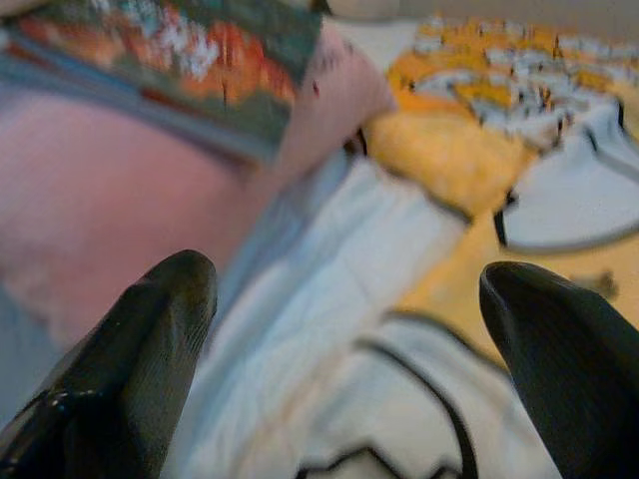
<question>In terms of distance to the camera, which is greater: the spot at <397, 347> or the spot at <454, 56>?
Options: the spot at <454, 56> | the spot at <397, 347></question>
<answer>the spot at <454, 56></answer>
<question>Depth reading at the spot at <348, 377>?
Options: 20.7 centimetres | 36.8 centimetres</question>
<answer>20.7 centimetres</answer>
<question>Tell me the distance between the spot at <584, 366> and the spot at <454, 56>.
Options: 57.3 centimetres | 82.6 centimetres | 39.8 centimetres | 27.6 centimetres</question>
<answer>82.6 centimetres</answer>
<question>Guess how far the spot at <27, 40> is from the lens.
Options: 7.2 centimetres | 19.0 centimetres | 11.7 centimetres</question>
<answer>19.0 centimetres</answer>
<question>Give me the range from the camera to the spot at <334, 318>.
Options: 40.9 centimetres | 24.2 centimetres</question>
<answer>24.2 centimetres</answer>
<question>For the log: distance between the spot at <397, 347> and the spot at <348, 377>?
Options: 6.2 centimetres | 3.0 centimetres | 0.7 centimetres | 1.5 centimetres</question>
<answer>3.0 centimetres</answer>
<question>Guess how far the spot at <187, 81> is from the lens.
Options: 34.4 centimetres | 13.6 centimetres | 21.6 centimetres | 8.5 centimetres</question>
<answer>21.6 centimetres</answer>
<question>how far away is the spot at <584, 366> from the camera in this shot
Options: 10.4 centimetres | 6.6 centimetres | 16.4 centimetres | 4.2 centimetres</question>
<answer>6.6 centimetres</answer>
